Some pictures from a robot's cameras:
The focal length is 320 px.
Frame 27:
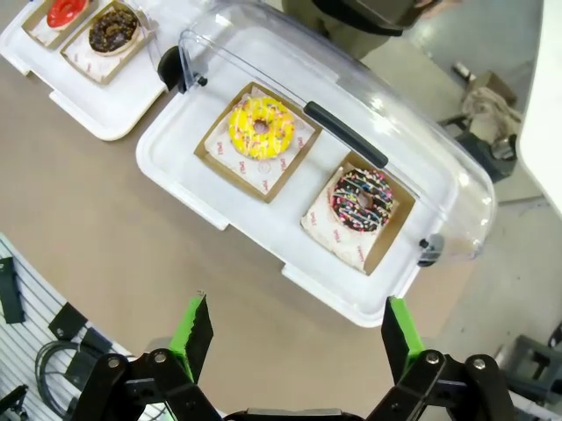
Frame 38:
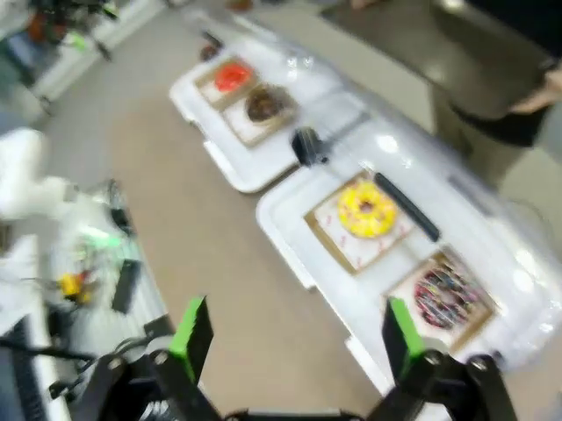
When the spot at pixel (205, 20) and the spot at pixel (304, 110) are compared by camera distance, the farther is the spot at pixel (205, 20).
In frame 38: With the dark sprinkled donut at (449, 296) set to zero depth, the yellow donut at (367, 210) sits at 10 cm.
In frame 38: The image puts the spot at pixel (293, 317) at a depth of 48 cm.
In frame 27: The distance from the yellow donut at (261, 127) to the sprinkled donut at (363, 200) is 19 cm.
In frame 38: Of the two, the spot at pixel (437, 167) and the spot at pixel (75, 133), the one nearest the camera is the spot at pixel (437, 167).
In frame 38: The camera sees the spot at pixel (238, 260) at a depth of 55 cm.
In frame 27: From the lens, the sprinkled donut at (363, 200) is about 46 cm away.
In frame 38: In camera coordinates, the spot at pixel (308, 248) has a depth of 51 cm.
